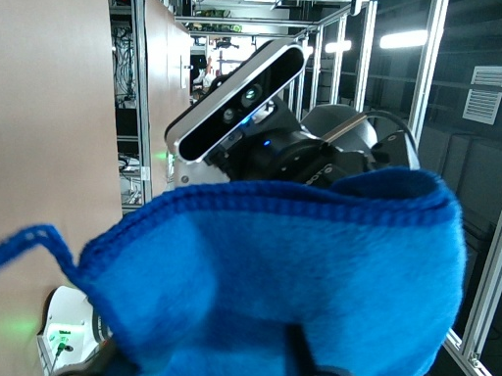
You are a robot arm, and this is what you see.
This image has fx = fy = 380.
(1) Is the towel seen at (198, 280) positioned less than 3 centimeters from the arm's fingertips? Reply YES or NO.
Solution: NO
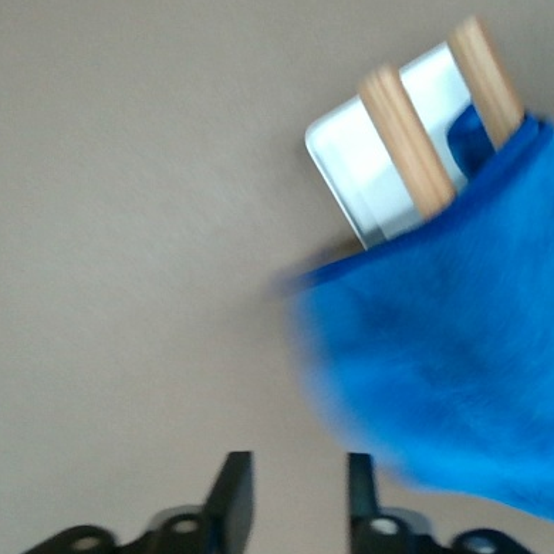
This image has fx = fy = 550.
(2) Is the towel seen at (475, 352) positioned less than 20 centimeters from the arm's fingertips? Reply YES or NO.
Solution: YES
